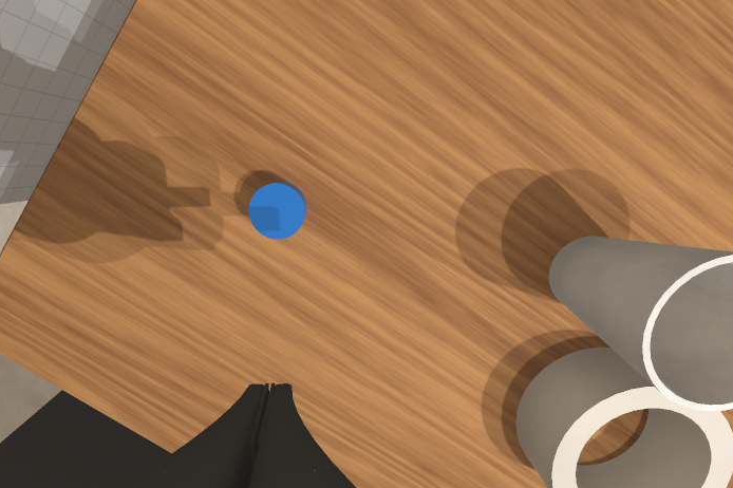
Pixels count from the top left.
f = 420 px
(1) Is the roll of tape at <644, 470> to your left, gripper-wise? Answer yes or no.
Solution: No
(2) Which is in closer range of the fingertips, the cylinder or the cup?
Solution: The cylinder
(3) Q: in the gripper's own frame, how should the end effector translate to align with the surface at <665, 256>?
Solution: Right by 168 mm, up by 39 mm
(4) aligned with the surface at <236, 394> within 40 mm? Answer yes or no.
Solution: No
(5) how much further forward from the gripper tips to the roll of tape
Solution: About 103 mm
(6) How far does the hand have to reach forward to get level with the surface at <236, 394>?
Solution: About 125 mm
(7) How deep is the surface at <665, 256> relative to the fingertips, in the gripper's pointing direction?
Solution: About 48 mm
